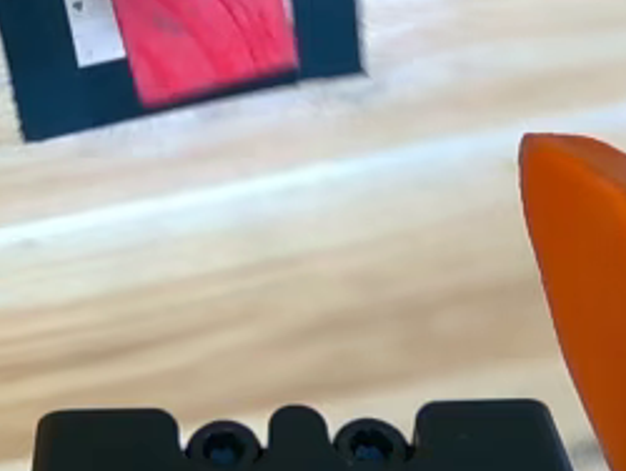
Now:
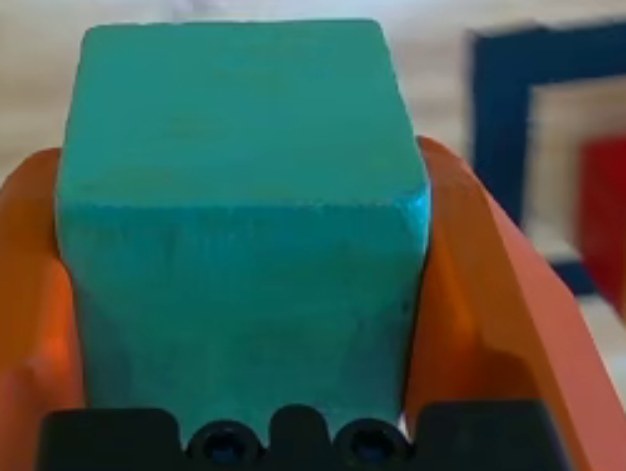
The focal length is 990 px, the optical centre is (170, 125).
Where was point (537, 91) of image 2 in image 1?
out of view
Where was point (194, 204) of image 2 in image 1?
out of view
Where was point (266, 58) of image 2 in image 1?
out of view
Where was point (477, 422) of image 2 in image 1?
on the gripper
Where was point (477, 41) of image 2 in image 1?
out of view
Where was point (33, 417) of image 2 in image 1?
on the gripper
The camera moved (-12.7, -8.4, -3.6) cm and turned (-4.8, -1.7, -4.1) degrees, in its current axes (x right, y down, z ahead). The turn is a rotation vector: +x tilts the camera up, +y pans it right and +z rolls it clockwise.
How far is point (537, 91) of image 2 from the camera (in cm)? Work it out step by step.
In image 1: out of view, so can't triangulate
Depth by eye ~ 28.2 cm
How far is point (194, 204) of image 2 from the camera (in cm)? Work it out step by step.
In image 1: out of view, so can't triangulate
Depth by eye ~ 10.6 cm
